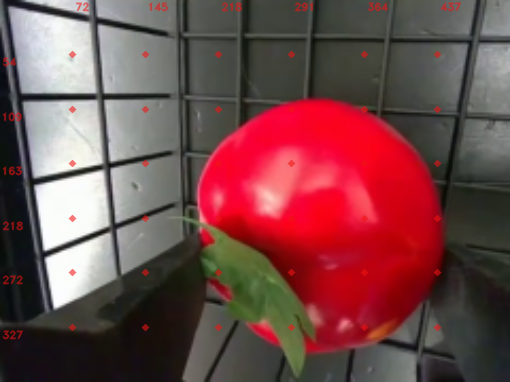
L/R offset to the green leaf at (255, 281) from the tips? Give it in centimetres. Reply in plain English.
Should be 1.6 cm to the left.
